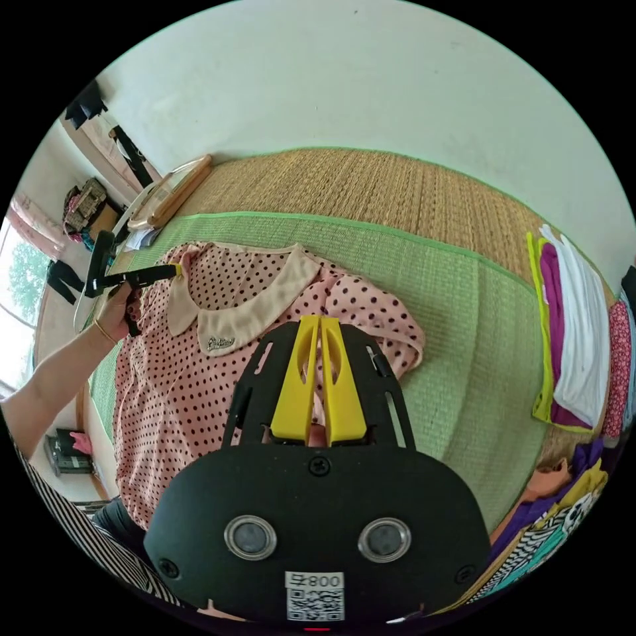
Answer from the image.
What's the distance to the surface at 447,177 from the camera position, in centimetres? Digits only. 28.8
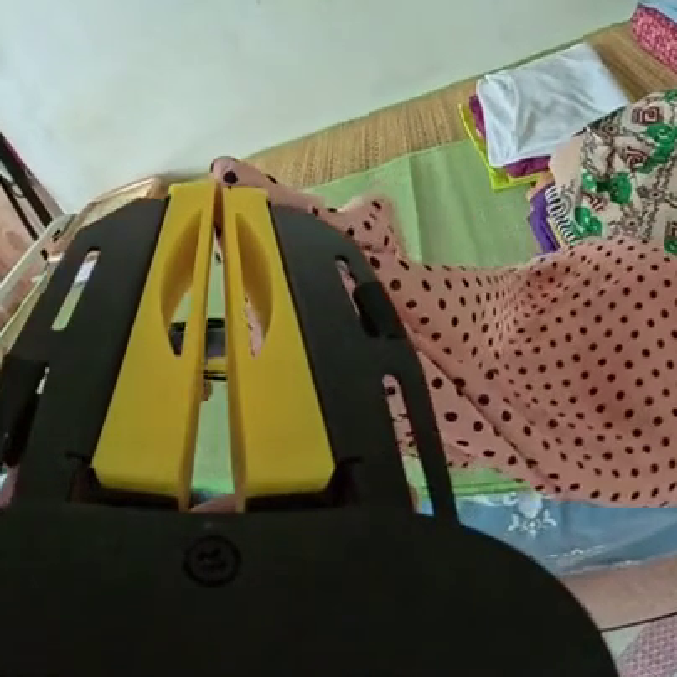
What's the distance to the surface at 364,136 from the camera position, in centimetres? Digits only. 131.2
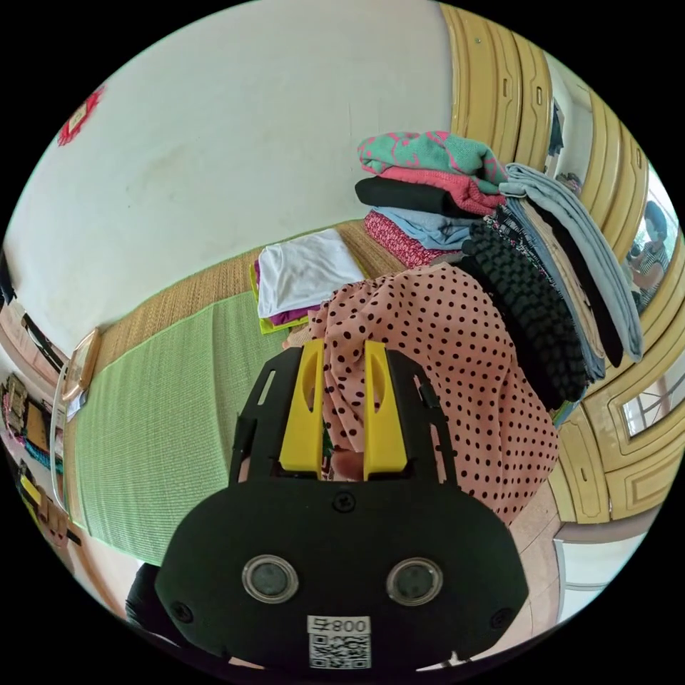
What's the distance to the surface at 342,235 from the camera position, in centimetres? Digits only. 83.1
